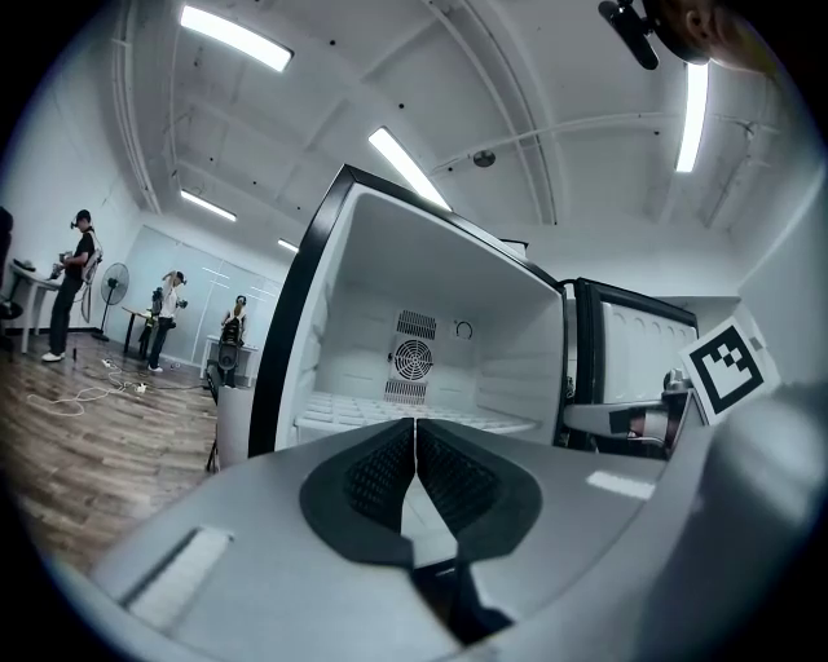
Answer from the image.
Can you tell how far the round fan is from the camera?
1: 39.5 centimeters
2: 84.6 centimeters
3: 181.3 centimeters
4: 18.4 centimeters
-> 1
Is the breadth of the round fan smaller than 18 centimeters?
1: Yes
2: No
-> 1
